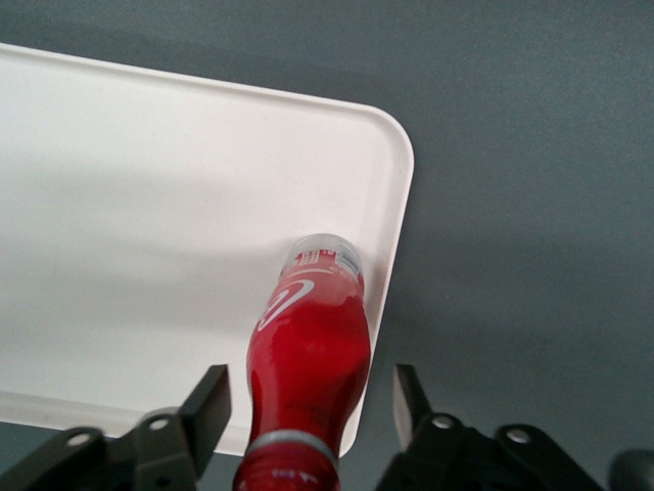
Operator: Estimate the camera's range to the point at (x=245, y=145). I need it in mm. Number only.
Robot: 248
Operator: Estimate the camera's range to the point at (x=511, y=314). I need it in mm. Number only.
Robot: 282
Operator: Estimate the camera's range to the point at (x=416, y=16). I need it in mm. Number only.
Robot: 228
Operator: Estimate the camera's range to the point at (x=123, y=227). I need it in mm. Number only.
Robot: 263
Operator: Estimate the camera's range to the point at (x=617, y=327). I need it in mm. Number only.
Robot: 284
